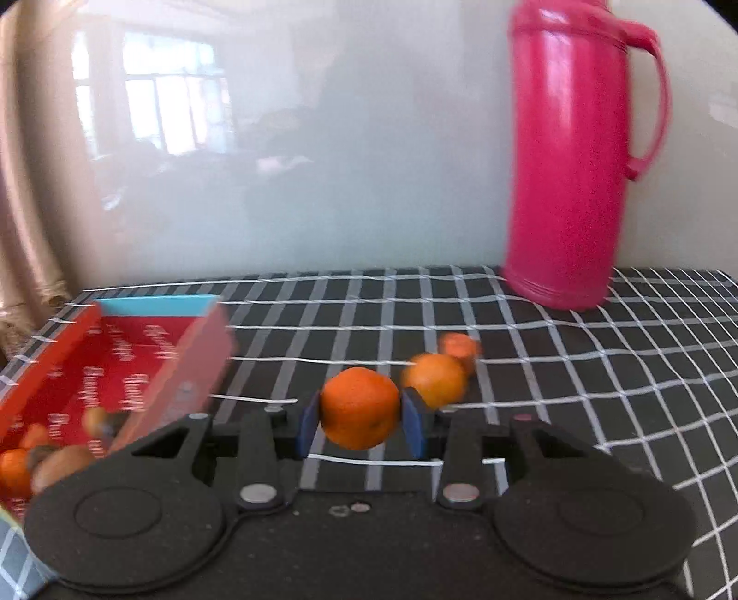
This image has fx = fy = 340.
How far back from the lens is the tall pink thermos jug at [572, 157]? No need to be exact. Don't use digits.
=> Twenty-four centimetres.
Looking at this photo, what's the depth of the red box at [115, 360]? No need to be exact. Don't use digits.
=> Twenty-nine centimetres.
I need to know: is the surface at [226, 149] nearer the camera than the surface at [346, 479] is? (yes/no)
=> No.
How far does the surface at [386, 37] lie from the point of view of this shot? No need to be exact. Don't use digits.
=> Twenty-nine centimetres.
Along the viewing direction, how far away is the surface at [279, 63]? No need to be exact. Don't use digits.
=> Thirty-one centimetres.
